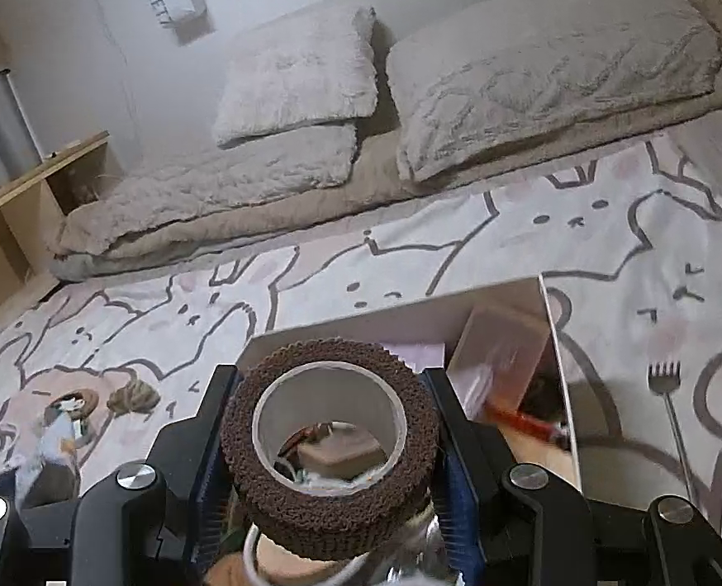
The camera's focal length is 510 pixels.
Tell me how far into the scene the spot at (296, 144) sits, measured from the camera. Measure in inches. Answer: 40.9
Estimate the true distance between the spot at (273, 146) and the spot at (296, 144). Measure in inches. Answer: 2.2
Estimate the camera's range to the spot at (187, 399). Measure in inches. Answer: 23.9
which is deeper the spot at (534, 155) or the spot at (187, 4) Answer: spot at (187, 4)
